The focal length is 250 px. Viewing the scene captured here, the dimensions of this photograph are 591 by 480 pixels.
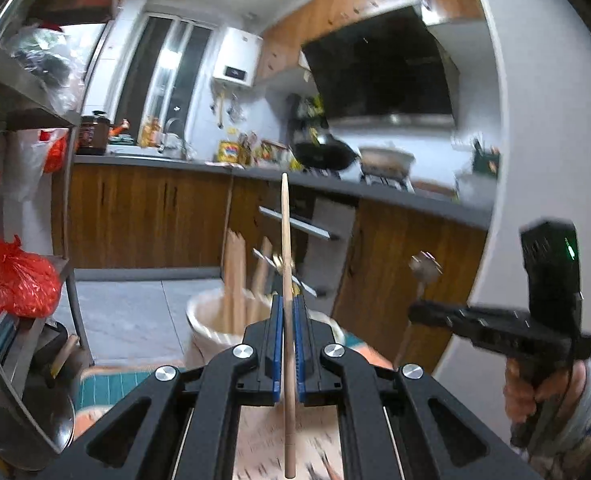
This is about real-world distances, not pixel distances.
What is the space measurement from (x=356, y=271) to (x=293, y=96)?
1742 mm

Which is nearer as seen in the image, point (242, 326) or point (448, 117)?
point (242, 326)

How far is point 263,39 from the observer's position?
65.73 inches

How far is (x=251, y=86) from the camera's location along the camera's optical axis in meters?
1.780

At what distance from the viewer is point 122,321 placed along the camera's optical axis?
97.0cm

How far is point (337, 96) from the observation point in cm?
133.6

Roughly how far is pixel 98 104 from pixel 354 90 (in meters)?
1.771

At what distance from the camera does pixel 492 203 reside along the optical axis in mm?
476

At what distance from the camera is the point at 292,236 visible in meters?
1.019

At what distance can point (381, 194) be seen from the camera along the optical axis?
0.644 meters

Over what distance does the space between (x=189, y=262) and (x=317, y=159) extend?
1.053 metres

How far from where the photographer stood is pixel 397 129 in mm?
1201

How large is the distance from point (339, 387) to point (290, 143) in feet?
6.758

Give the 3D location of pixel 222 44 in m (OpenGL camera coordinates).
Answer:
(-0.580, 1.623, -1.509)

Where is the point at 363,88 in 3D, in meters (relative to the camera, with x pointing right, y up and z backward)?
(0.389, 0.847, -1.163)

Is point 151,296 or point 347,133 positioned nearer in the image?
point 151,296

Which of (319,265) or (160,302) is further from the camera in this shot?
(160,302)
